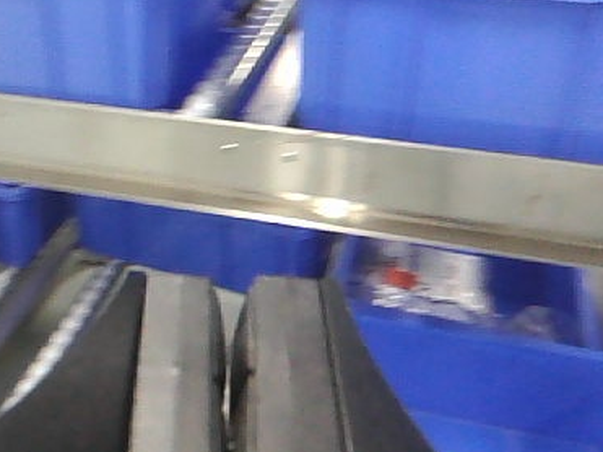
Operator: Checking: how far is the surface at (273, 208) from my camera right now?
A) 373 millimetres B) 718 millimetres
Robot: B) 718 millimetres
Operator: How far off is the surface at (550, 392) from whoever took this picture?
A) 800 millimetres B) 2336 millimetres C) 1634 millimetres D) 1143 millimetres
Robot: D) 1143 millimetres
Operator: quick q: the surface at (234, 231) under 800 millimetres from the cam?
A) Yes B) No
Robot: B) No
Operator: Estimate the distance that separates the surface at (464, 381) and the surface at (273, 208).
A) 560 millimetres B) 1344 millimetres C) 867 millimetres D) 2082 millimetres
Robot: A) 560 millimetres
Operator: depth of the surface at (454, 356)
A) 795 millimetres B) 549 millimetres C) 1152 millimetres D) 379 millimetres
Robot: C) 1152 millimetres
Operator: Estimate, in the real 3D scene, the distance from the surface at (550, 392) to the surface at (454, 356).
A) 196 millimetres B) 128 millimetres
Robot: B) 128 millimetres
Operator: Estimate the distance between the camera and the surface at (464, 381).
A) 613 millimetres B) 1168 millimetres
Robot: B) 1168 millimetres
